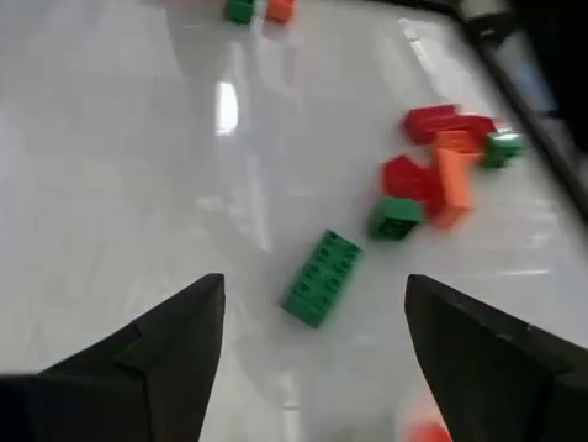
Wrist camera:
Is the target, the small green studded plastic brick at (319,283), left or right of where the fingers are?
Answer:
right
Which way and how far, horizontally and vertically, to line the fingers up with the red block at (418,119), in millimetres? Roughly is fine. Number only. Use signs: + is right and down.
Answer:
126, -11
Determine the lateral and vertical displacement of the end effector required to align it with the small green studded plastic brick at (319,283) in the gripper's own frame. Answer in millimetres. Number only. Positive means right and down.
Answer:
16, 77
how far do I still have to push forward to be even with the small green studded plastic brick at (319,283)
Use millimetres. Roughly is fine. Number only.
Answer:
140
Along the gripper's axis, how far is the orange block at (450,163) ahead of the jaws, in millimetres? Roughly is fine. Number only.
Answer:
246
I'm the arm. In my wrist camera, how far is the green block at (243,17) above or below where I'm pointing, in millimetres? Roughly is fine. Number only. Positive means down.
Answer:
-113
